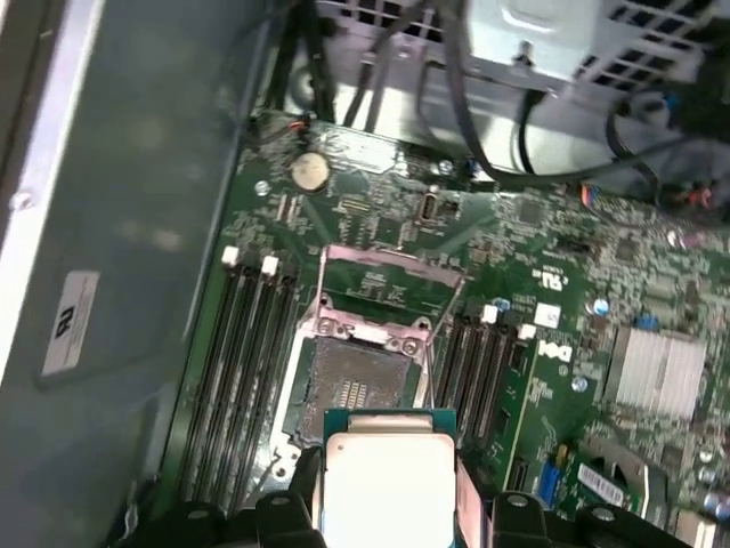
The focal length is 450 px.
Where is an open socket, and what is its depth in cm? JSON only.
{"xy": [359, 383], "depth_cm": 24.3}
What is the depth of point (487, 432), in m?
0.243
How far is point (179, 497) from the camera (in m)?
0.239
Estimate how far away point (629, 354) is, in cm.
24.0
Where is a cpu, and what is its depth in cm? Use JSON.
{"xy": [388, 481], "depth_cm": 14.4}
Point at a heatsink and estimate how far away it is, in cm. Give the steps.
Position in the image: (660, 370)
Opposite edges: (652, 412), (670, 333)
Span in pixels = √((670 - 652)² + (412 - 333)²) = 81 px
Physical span ≈ 4.3 cm
Distance = focal length × physical span / span in pixels = 450 × 4.3 / 81 = 23.9 cm
